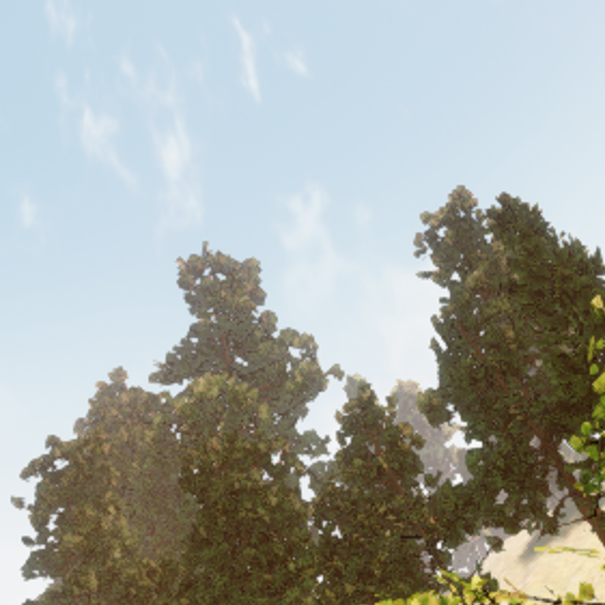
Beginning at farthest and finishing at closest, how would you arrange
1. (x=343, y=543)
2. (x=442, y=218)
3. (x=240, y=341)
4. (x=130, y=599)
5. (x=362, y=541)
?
1. (x=240, y=341)
2. (x=442, y=218)
3. (x=130, y=599)
4. (x=343, y=543)
5. (x=362, y=541)

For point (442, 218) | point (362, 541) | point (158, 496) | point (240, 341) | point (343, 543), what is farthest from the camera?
point (240, 341)

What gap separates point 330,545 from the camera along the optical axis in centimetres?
4676

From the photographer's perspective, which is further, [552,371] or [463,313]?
[463,313]

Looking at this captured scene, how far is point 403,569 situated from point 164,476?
3115 centimetres

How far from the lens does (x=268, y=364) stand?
70.8 metres

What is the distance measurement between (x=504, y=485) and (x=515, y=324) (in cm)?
1364

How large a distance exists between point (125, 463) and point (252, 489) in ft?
89.4

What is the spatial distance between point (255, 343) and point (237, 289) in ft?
20.0

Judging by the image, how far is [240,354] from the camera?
8023 centimetres

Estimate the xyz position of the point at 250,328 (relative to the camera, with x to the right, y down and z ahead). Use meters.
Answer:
(-5.29, 2.59, 74.37)

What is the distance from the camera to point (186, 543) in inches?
1791

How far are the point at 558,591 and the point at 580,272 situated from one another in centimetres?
5168

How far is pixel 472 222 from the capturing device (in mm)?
60817

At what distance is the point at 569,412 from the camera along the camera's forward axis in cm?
4003

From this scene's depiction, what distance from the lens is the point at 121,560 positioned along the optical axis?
50.1 metres

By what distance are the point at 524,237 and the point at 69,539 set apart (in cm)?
3666

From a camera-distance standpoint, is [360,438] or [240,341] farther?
[240,341]

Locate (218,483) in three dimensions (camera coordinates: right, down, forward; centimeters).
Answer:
(-530, 1163, 4683)

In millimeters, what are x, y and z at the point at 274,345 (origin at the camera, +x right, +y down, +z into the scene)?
(-2691, 4279, 72043)

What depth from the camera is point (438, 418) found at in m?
54.8

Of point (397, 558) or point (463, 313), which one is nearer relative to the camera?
point (397, 558)

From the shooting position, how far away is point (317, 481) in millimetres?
67404
